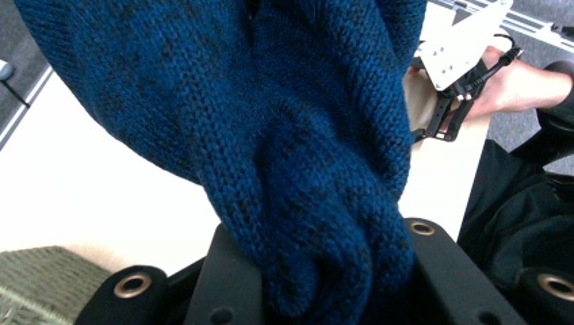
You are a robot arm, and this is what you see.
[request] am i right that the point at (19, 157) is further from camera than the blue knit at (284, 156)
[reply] yes
